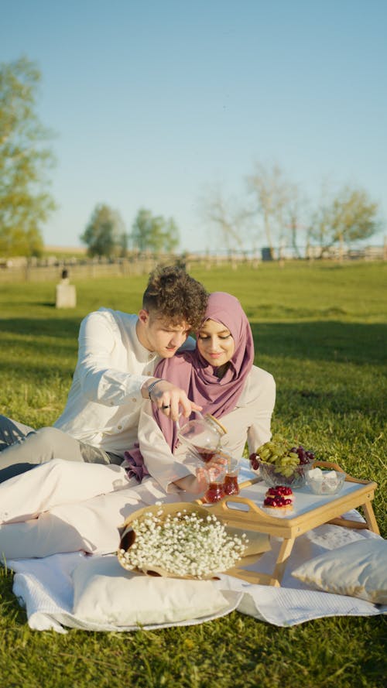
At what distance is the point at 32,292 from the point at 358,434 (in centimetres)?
3035

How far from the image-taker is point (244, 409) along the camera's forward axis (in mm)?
5336

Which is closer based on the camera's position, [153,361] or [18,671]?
[18,671]

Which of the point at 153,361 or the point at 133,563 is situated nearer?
the point at 133,563

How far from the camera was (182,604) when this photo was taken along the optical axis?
11.5 feet

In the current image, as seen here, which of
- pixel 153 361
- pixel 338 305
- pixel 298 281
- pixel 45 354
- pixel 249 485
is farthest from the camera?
pixel 298 281

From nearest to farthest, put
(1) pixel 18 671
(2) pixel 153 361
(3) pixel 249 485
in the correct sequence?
(1) pixel 18 671
(3) pixel 249 485
(2) pixel 153 361

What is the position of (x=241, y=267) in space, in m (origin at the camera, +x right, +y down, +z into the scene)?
(3.38, -5.36, 51.06)

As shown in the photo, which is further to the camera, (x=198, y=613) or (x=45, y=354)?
(x=45, y=354)

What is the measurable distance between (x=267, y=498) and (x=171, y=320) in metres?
1.38

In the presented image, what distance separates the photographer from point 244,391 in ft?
17.6

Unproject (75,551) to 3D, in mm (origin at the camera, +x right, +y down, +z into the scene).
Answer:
(-711, 1249, 4398)

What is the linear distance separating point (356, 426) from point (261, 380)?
2.69 meters

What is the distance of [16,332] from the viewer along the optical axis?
63.0 ft

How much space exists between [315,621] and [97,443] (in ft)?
7.15

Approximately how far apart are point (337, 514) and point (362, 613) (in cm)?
66

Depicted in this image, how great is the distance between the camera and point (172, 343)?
16.4ft

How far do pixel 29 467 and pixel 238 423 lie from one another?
4.95 ft

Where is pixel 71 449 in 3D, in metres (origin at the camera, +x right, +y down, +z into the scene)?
(-0.82, 0.71, 4.91)

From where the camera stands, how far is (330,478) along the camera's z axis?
14.1 ft

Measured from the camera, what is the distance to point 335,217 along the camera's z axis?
174ft

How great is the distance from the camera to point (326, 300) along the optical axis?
3177 centimetres

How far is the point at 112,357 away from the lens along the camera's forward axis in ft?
17.2
